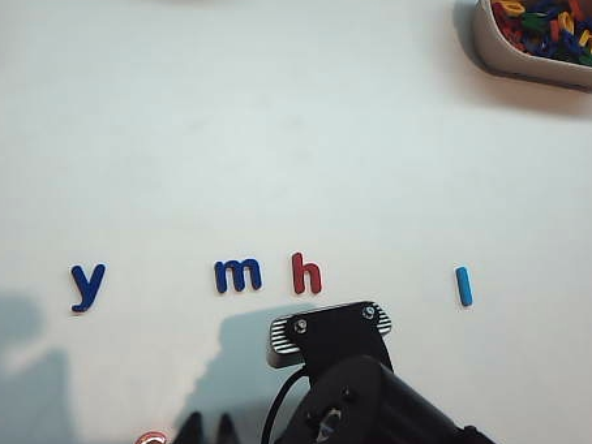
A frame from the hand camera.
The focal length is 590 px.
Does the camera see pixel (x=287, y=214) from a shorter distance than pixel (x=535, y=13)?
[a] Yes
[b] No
a
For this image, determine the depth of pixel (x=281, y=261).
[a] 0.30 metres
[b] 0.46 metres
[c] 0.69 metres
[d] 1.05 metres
b
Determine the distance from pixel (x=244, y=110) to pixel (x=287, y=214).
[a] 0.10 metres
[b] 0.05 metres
a
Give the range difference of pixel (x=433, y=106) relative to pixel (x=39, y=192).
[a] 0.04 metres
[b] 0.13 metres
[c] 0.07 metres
b
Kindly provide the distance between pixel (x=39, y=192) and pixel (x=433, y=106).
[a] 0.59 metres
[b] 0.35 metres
b
